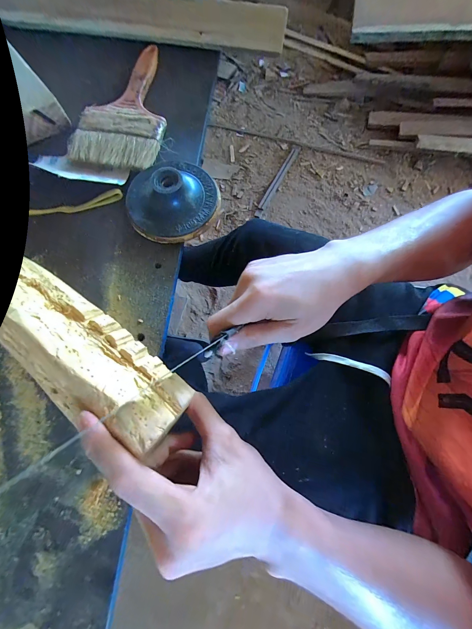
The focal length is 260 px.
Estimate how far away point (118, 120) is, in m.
0.28
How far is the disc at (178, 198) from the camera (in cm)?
24.5
